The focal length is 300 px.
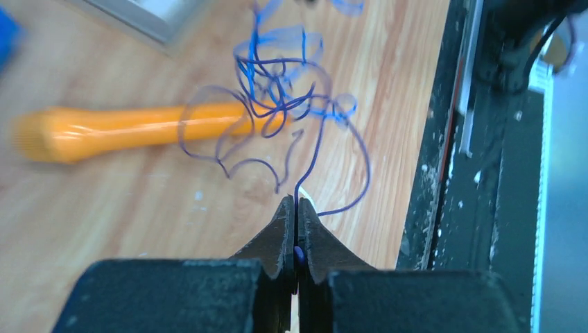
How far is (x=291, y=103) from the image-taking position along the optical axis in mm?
331

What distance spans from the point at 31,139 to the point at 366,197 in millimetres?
303

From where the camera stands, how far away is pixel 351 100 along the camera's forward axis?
0.348m

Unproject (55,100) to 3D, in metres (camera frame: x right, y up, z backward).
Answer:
(-0.238, 0.067, -0.288)

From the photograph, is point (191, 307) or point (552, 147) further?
point (552, 147)

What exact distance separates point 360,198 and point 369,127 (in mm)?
84

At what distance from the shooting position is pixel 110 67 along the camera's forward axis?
1.005 ft

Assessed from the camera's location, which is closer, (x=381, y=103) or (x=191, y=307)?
(x=191, y=307)

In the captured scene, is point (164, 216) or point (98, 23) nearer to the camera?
point (164, 216)

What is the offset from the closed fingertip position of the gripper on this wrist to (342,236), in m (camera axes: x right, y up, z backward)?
(0.045, -0.051, -0.157)

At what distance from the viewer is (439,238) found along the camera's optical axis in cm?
32.3

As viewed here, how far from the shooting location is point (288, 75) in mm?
342

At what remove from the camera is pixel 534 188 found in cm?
35.6

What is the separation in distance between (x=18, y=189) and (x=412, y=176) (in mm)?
385

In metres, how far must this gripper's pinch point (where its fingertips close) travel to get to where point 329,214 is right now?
0.166

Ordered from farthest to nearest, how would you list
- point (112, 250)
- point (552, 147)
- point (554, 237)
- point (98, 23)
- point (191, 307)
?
point (552, 147), point (554, 237), point (98, 23), point (112, 250), point (191, 307)

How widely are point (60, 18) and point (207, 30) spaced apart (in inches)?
5.83

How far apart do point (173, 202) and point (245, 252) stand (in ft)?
0.750

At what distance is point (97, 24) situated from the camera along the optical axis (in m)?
0.315

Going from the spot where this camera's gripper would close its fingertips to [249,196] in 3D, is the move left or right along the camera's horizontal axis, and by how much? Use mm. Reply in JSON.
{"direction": "left", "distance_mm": 48}

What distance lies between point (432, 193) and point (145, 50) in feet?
1.161

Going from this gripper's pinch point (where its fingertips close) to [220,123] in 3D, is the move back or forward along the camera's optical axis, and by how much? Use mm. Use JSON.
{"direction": "forward", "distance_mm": 134}

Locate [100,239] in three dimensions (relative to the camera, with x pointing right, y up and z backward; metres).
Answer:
(-0.178, -0.063, -0.266)

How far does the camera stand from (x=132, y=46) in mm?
316

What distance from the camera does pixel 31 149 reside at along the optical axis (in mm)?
240

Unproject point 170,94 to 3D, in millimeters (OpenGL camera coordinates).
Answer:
(-134, 78, -311)

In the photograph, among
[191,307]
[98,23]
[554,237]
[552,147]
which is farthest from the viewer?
[552,147]
